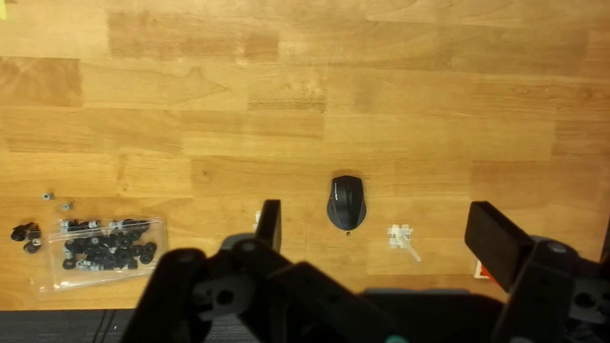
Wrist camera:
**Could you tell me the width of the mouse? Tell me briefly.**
About 0.066 m across.

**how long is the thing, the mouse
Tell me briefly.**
0.104 m, roughly.

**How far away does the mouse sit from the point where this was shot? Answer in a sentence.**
I'd say 0.608 m.

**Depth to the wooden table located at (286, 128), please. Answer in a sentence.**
The depth is 0.608 m.

